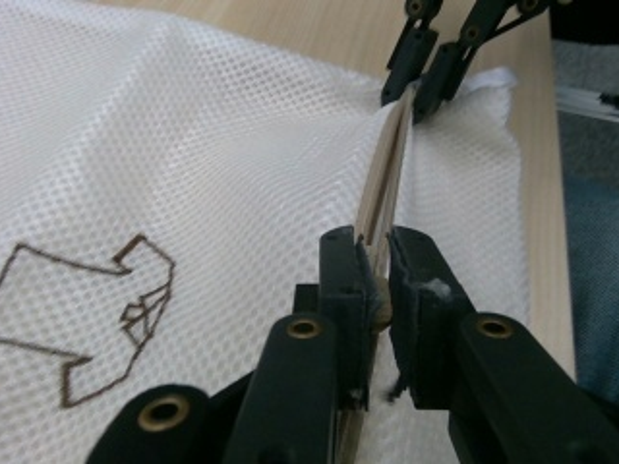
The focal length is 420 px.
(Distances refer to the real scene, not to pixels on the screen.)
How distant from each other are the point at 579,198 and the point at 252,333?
0.198m

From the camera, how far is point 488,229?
0.169 metres

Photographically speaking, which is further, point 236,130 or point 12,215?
point 236,130

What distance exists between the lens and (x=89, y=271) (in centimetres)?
15.6

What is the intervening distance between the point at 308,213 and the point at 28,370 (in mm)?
104

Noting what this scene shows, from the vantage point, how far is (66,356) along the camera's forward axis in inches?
5.62

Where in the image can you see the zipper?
(389,169)

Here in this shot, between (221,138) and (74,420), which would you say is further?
(221,138)

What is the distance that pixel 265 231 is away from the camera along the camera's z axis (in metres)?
0.160

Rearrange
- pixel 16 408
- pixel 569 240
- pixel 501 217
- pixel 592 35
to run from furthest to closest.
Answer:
pixel 592 35 → pixel 569 240 → pixel 501 217 → pixel 16 408

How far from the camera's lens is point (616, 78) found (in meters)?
1.158

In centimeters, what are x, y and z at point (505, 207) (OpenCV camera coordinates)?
(8.4, -1.0, 17.3)

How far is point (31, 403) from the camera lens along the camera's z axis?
0.136 m

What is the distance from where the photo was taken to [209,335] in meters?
0.144

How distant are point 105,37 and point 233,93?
0.228 feet

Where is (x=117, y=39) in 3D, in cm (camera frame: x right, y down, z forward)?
(-9.2, -9.3, 20.8)

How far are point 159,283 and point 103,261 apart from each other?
22 millimetres

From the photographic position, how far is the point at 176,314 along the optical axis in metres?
0.152
